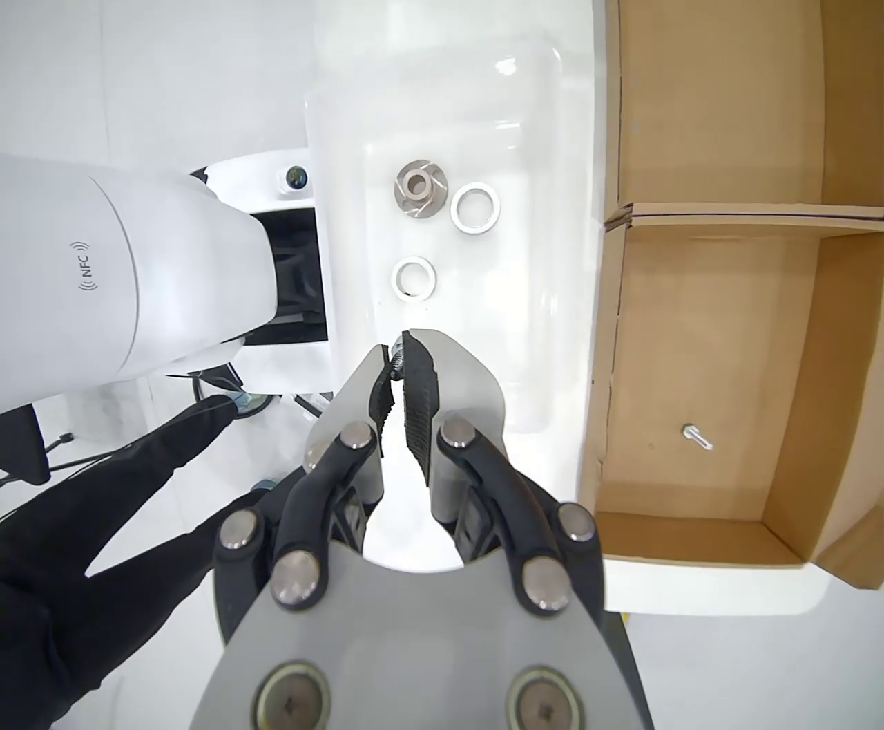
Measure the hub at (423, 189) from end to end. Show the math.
Actual size: about 5.5 cm
Edge pixels: (394, 189), (448, 189)
Size in pixels = 448 - 394 = 54 px
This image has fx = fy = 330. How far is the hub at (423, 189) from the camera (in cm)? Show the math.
Distance = focal length * actual size / size in pixels = 330 * 5.5 / 54 = 33.6 cm
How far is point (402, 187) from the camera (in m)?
0.33
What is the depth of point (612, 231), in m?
0.28
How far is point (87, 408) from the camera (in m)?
1.75
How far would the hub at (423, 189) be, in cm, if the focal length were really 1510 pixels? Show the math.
Distance = focal length * actual size / size in pixels = 1510 * 5.5 / 54 = 153.8 cm
